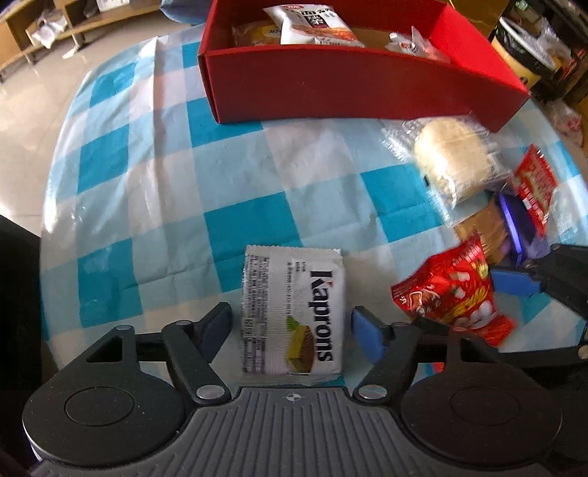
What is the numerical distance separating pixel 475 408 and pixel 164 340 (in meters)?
0.097

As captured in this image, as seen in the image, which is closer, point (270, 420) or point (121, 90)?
point (270, 420)

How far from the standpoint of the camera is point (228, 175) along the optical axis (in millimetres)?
182

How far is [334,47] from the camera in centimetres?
13.6

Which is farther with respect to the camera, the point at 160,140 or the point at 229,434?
the point at 160,140

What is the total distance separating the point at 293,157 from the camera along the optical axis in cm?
18.9

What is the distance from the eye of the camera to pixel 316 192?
0.182m

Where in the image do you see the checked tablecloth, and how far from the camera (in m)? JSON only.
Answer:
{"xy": [154, 191], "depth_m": 0.175}

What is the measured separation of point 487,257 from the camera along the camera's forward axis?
0.169m

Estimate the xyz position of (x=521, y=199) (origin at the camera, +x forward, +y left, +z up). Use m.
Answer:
(0.171, -0.193, 0.041)

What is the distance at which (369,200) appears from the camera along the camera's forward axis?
0.183 meters

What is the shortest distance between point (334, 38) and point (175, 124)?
0.458 feet

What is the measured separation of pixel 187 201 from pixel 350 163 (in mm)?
118

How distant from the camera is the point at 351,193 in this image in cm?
18.4

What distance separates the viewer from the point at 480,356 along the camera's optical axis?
0.229ft

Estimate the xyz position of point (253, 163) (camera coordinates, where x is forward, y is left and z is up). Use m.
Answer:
(0.185, 0.028, 0.059)

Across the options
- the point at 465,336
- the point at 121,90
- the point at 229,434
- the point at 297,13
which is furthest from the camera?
the point at 121,90

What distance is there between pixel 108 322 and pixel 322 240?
0.510 feet

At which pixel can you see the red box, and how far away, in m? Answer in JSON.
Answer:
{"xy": [330, 87], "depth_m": 0.169}
